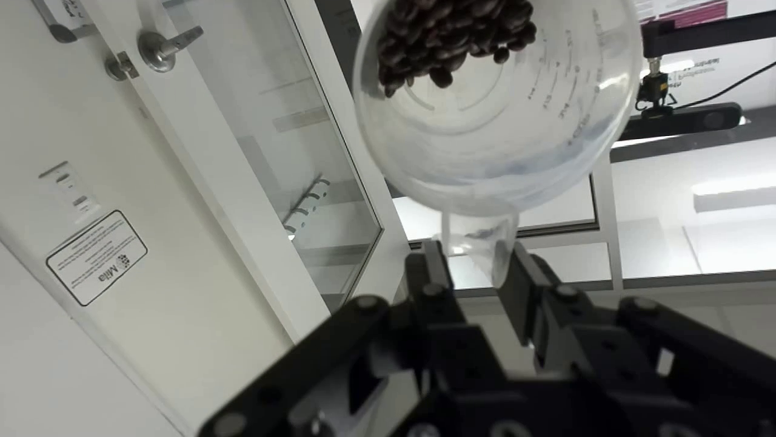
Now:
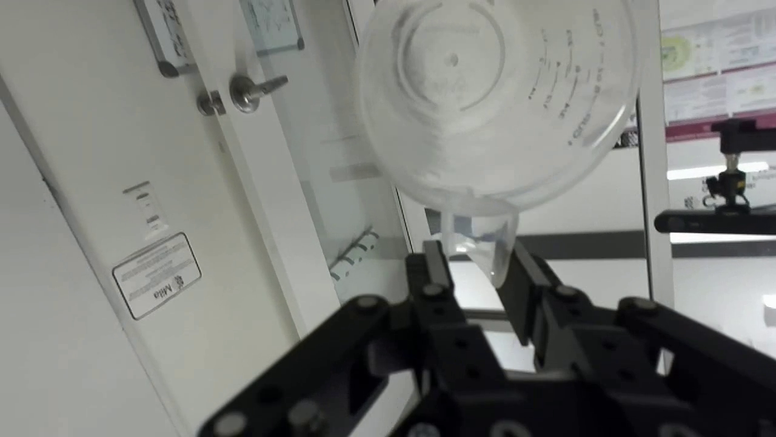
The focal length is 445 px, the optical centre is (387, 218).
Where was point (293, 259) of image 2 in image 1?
[243, 220]
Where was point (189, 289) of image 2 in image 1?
[136, 266]
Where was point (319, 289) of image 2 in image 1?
[277, 247]
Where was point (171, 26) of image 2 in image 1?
out of view
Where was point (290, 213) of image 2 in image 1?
[231, 173]
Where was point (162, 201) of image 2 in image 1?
[87, 180]
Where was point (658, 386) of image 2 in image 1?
on the gripper
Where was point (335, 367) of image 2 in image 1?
on the gripper
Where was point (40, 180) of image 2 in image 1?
out of view
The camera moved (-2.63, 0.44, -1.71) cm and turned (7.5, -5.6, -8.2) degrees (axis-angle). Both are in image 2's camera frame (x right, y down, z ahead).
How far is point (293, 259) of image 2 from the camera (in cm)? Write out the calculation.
In image 1: (243, 220)
Lens distortion: small
With the camera's turn undone = (243, 220) rotated by (-7.5, 5.6, 8.2) degrees = (286, 260)
Parallax in x = 286 - 293 = -7 px, too small to triangulate
Depth ≈ 204.3 cm
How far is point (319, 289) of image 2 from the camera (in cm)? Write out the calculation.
In image 1: (277, 247)
Lens distortion: small
With the camera's turn undone = (277, 247) rotated by (-7.5, 5.6, 8.2) degrees = (314, 292)
Parallax in x = 314 - 319 = -5 px, too small to triangulate
Depth ≈ 220.4 cm
